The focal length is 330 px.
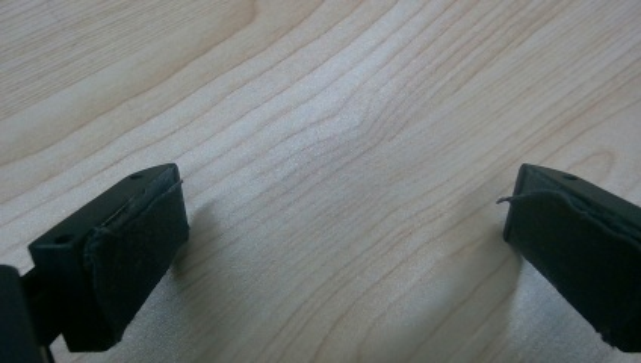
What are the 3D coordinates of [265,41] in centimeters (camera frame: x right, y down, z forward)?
(-2.0, -5.3, 12.5)

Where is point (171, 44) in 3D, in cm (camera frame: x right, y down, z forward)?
(-5.6, -5.2, 12.3)

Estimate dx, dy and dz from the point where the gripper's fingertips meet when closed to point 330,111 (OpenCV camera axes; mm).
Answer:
(-7, -31, 1)

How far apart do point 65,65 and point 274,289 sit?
0.367 ft

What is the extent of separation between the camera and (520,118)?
11.3cm

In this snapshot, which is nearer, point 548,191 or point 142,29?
point 548,191

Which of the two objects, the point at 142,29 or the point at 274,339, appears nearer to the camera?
the point at 274,339

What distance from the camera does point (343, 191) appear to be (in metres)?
0.102

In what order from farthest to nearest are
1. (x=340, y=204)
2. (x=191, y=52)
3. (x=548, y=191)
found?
(x=191, y=52) > (x=340, y=204) > (x=548, y=191)

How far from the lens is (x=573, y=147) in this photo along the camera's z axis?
10.9cm

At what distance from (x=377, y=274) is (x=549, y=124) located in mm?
81

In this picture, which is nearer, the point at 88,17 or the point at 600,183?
the point at 600,183

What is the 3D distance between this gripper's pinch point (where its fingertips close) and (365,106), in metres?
0.033

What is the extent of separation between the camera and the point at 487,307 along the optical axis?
8.9cm

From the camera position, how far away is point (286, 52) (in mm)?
123

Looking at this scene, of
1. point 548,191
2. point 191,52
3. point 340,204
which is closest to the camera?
point 548,191

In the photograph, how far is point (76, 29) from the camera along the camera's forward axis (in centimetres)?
12.6

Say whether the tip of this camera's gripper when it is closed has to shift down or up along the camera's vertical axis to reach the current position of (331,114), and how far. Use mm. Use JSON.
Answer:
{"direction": "up", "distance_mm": 30}

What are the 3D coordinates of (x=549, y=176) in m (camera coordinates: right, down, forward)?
(0.051, -0.001, 0.072)

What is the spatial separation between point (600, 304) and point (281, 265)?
0.071 metres

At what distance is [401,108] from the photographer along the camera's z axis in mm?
114

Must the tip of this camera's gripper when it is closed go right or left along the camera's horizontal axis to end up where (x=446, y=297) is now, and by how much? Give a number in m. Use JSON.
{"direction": "right", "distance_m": 0.025}

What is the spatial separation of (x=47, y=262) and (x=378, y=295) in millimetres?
74

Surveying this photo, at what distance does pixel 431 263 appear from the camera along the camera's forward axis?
0.094 m

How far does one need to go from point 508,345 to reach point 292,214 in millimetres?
68

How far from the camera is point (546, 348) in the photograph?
3.35 inches

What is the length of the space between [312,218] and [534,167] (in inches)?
2.33
